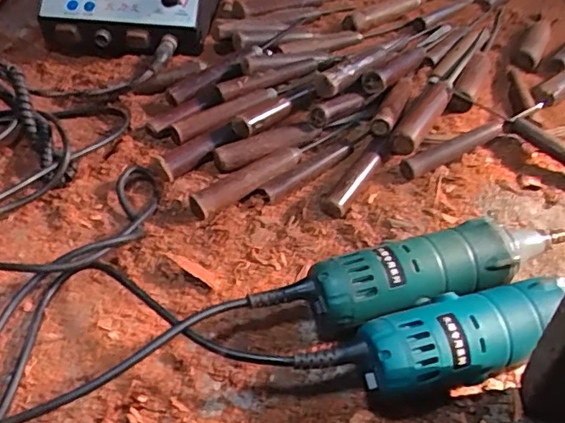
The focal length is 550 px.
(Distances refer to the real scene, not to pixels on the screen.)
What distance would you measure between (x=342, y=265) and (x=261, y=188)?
0.13 metres

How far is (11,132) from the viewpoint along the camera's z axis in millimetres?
523

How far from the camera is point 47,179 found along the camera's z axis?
48.7cm

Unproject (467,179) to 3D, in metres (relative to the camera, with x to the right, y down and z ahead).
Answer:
(0.174, -0.030, 0.518)

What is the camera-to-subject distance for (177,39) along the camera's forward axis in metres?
0.59

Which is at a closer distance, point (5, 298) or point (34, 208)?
point (5, 298)

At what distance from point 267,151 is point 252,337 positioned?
0.589ft

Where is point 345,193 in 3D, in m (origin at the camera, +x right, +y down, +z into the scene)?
(0.054, -0.016, 0.477)

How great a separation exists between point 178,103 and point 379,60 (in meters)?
0.22

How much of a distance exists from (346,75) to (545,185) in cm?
21.7

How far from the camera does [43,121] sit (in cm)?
51.9

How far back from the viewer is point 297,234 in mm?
464

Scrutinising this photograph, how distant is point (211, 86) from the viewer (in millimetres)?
559

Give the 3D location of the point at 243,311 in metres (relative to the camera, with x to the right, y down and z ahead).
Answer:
(-0.029, 0.074, 0.407)

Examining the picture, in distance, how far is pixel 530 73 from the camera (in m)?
0.65

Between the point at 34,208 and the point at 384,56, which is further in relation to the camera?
the point at 384,56

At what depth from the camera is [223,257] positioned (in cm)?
44.3

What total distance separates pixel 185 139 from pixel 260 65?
4.90 inches

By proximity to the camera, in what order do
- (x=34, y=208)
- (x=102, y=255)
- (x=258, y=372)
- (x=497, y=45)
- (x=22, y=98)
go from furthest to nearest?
(x=497, y=45), (x=22, y=98), (x=34, y=208), (x=102, y=255), (x=258, y=372)

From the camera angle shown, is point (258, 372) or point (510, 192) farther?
point (510, 192)

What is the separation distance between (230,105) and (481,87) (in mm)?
279

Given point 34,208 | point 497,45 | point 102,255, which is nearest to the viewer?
point 102,255

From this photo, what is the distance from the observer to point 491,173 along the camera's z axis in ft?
1.74
